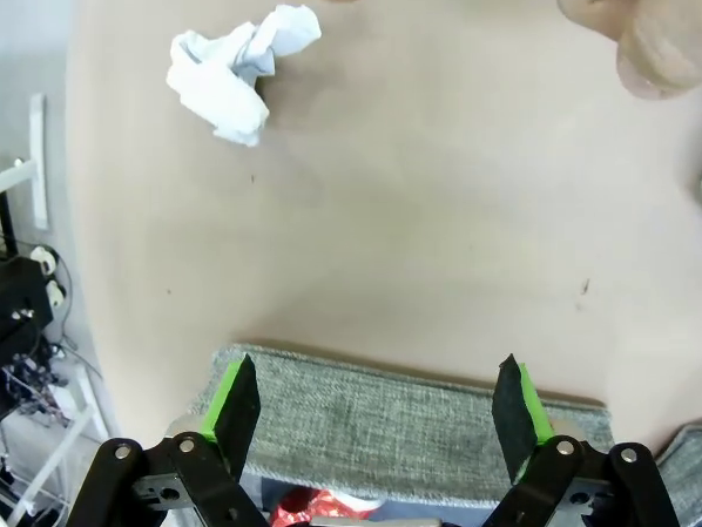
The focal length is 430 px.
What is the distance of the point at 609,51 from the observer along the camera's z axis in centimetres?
16.2

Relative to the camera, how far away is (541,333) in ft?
0.760

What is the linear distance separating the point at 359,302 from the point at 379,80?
0.389 feet

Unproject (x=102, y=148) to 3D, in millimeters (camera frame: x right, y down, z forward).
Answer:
(-146, -67, 215)

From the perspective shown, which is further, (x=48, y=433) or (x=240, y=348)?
(x=48, y=433)

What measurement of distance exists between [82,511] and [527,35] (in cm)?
23.3

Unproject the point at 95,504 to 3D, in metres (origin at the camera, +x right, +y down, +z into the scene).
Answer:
(-0.056, 0.052, 0.070)

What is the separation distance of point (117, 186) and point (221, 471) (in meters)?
0.197

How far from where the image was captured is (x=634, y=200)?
0.191m

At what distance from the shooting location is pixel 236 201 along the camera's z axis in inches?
8.64

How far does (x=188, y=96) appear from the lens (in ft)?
0.505

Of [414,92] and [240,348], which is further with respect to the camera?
[240,348]

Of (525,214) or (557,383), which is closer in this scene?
(525,214)

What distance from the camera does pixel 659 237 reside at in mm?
197

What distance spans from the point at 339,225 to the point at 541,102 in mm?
119

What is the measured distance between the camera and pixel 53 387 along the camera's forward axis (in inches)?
63.92

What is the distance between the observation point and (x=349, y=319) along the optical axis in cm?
24.2
